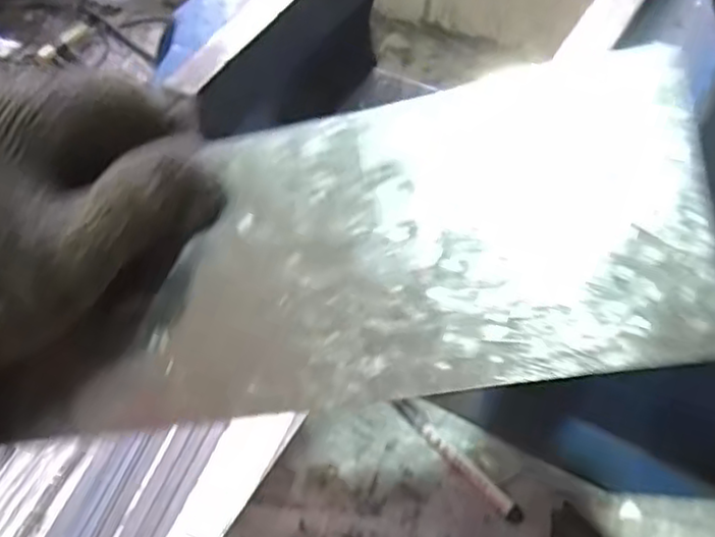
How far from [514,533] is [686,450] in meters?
0.134

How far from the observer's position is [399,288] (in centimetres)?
23.9

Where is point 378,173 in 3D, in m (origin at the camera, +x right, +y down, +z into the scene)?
(0.007, -0.032, 0.250)

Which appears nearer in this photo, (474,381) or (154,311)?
(474,381)

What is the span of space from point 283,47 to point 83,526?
87.0 cm

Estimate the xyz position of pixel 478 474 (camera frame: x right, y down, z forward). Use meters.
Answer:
(0.087, 0.148, 0.504)

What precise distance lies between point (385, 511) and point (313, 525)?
5.2 centimetres

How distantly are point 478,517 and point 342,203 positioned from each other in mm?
323

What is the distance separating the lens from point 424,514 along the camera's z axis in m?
0.495

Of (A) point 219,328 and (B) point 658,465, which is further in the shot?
(B) point 658,465

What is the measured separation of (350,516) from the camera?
0.499 meters

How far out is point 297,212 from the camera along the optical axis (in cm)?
25.3

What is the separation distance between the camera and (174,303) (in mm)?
262

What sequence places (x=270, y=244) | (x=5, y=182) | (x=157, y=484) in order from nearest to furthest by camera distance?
(x=5, y=182) < (x=270, y=244) < (x=157, y=484)

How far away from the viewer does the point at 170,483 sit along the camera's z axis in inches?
41.96

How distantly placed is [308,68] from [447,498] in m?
0.310

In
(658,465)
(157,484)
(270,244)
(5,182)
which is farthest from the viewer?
(157,484)

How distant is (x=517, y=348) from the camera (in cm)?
23.1

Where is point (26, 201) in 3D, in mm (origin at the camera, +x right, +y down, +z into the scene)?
(-104, -21, 228)

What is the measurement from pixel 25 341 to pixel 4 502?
96.4cm

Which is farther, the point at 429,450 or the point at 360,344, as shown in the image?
the point at 429,450

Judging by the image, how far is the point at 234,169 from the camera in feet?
0.849

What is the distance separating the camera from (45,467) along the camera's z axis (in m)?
1.075
